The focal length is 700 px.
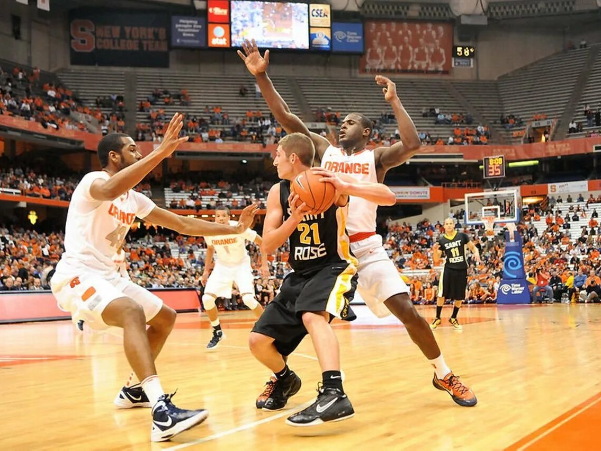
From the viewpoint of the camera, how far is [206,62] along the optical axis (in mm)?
49064

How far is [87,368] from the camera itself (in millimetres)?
8122

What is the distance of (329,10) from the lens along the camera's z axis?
47834mm

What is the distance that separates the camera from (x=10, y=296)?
1904 centimetres

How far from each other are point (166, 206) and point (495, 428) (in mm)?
36233

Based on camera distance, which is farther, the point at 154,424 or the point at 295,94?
the point at 295,94

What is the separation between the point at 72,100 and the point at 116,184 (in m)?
40.1

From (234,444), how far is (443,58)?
50.7 meters

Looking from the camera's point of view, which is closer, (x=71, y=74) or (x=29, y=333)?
(x=29, y=333)

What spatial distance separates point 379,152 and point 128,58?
4462 centimetres

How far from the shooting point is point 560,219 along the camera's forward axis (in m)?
35.2

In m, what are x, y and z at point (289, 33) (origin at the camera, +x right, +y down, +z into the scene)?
(-0.72, -13.07, 47.38)

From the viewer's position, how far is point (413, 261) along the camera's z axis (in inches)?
1261

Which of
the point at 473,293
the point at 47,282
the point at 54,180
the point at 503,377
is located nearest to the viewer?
the point at 503,377

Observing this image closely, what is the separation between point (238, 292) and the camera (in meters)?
26.2

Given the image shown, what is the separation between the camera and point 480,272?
2778cm

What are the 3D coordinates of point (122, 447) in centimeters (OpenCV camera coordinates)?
(-99, 124, 390)

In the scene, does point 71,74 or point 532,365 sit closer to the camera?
point 532,365

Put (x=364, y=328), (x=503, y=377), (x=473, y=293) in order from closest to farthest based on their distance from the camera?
(x=503, y=377)
(x=364, y=328)
(x=473, y=293)

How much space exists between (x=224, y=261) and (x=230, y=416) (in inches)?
269

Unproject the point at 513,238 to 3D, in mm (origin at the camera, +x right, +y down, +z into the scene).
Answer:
(7313, 454, 23902)

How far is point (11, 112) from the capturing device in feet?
115

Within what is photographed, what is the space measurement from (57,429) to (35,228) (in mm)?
35466
